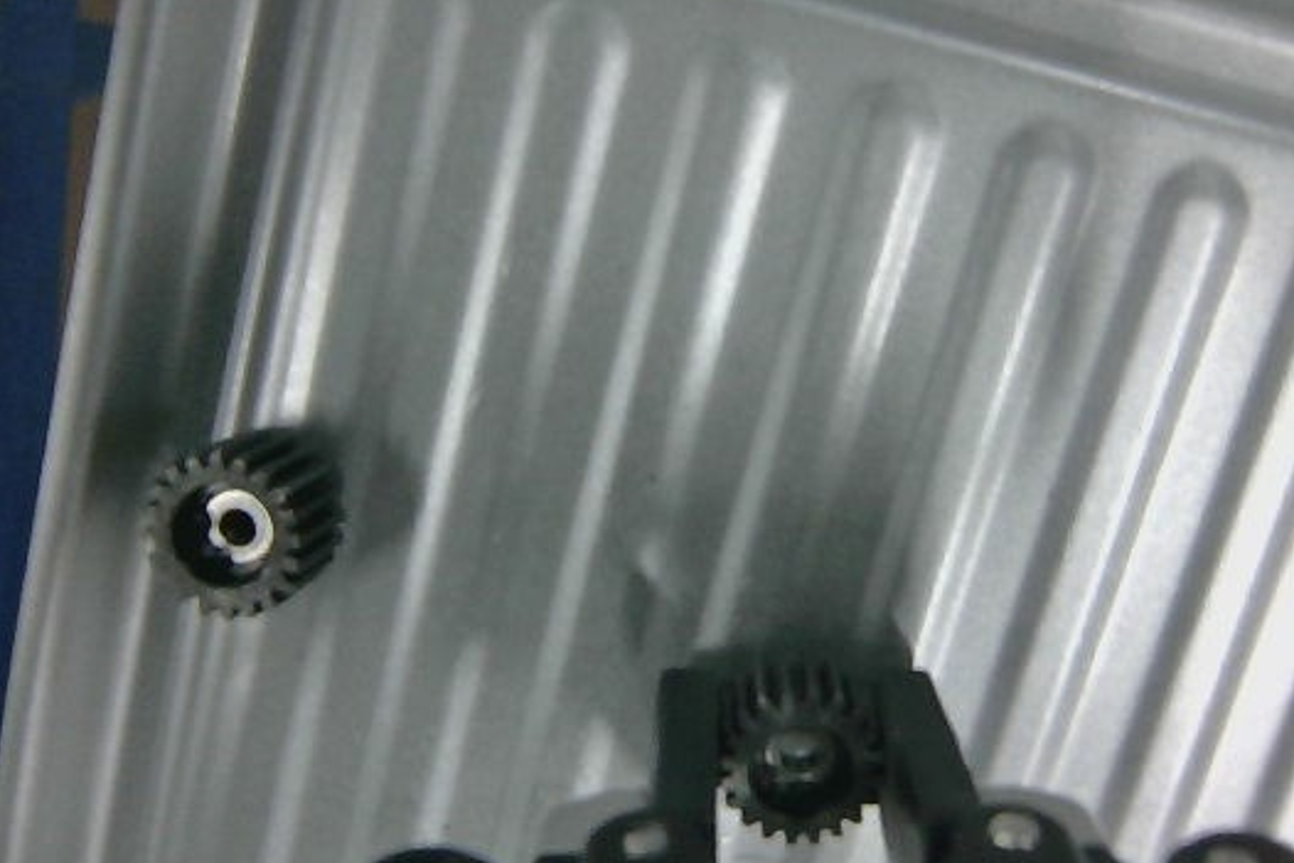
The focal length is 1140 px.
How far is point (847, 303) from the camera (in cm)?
14.7
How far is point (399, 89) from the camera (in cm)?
14.3
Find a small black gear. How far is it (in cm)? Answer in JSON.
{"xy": [800, 731], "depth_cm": 14.1}
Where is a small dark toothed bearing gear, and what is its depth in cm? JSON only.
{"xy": [244, 510], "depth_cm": 14.3}
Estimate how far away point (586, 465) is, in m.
0.151
